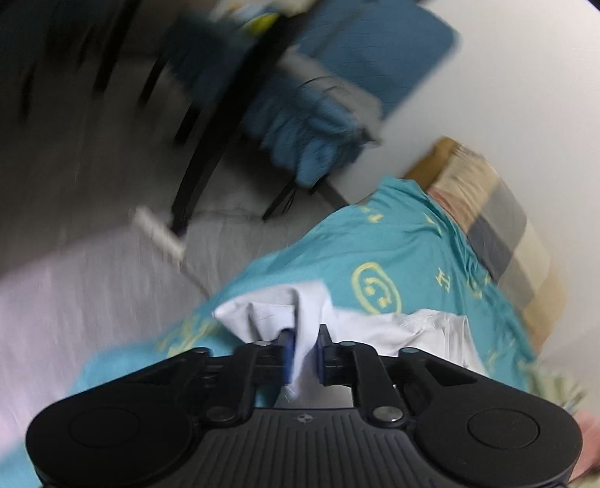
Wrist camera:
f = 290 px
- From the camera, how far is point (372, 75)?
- The camera is 0.915 metres from point (372, 75).
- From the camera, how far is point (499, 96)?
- The camera is 0.750 metres from point (499, 96).
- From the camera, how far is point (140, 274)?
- The camera is 0.570 metres from point (140, 274).
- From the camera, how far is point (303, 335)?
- The camera is 0.135 metres from point (303, 335).
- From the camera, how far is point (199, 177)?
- The camera is 0.623 metres from point (199, 177).
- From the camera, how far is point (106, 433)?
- The camera is 0.041 metres from point (106, 433).
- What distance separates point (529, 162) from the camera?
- Its depth is about 0.761 metres.
